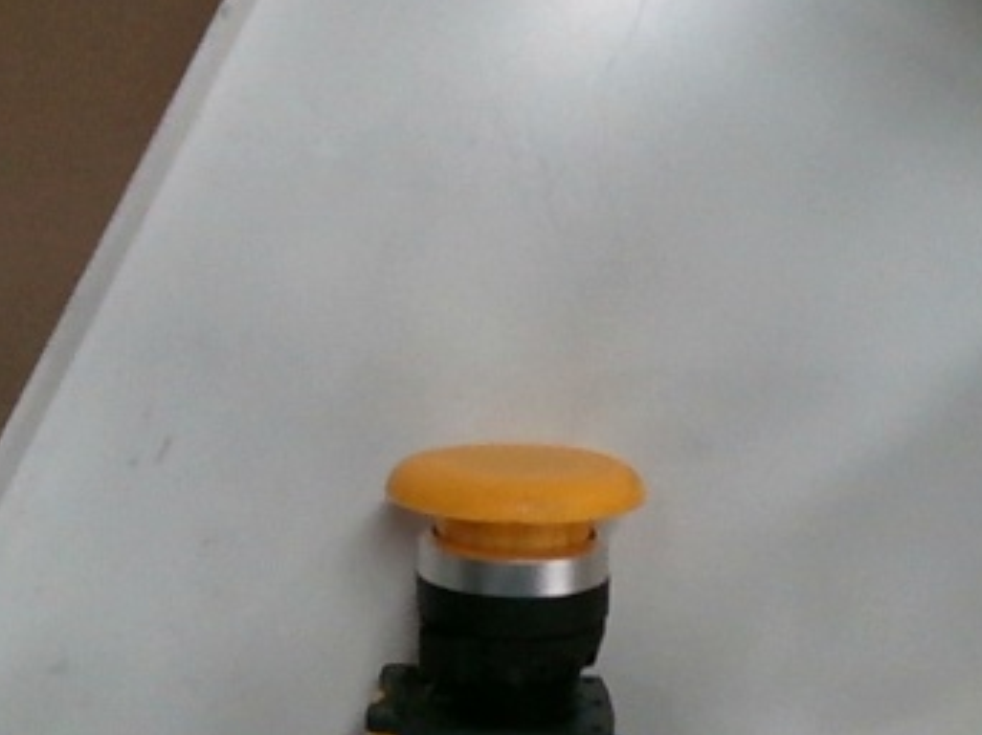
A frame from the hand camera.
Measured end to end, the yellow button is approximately 37 millimeters.
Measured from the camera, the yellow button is 162 millimeters away.
